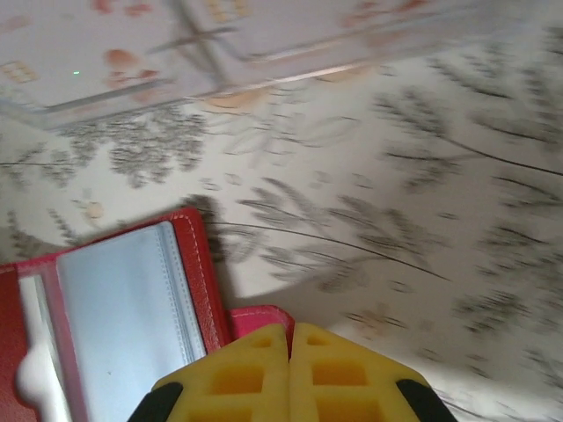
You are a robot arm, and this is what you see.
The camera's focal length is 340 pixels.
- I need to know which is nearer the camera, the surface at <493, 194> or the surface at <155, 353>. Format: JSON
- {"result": "surface at <493, 194>"}
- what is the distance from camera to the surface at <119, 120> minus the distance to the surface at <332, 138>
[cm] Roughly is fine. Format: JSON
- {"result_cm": 3}
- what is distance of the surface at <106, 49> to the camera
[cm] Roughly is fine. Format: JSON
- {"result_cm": 12}
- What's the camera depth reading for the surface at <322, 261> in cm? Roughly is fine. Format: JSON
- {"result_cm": 12}
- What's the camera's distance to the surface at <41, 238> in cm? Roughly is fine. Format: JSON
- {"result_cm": 17}
